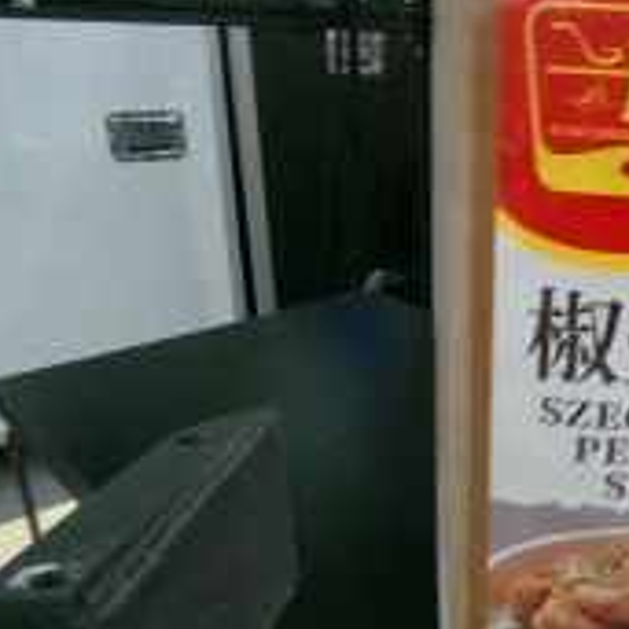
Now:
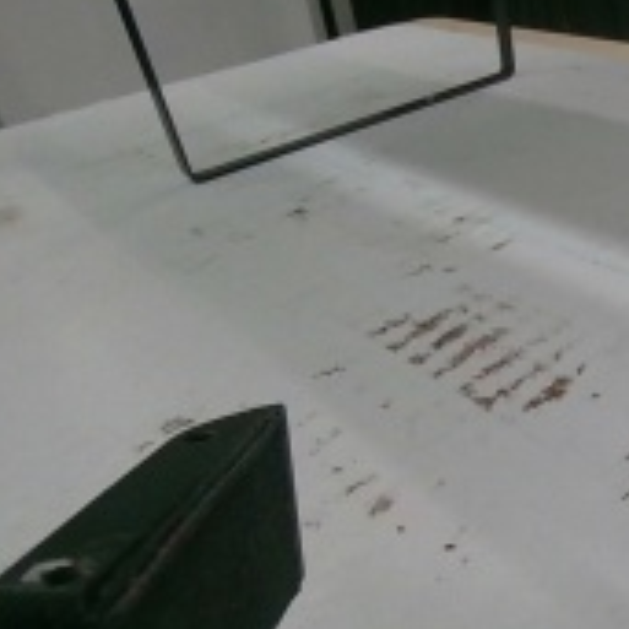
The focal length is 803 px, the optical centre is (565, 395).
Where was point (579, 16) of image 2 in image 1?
hidden
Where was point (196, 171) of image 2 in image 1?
out of view
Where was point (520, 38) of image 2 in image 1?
hidden
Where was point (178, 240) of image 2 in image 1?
out of view
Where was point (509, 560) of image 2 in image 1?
out of view
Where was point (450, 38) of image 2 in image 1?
hidden
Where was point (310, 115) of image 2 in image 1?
out of view
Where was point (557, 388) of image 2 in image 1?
out of view
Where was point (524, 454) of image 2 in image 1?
out of view
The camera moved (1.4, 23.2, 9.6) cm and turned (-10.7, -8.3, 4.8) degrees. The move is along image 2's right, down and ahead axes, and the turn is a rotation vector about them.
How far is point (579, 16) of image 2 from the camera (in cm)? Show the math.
In image 1: hidden, so can't triangulate
Depth: about 182.0 cm
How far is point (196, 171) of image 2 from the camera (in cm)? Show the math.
In image 1: out of view, so can't triangulate
Depth: about 39.3 cm
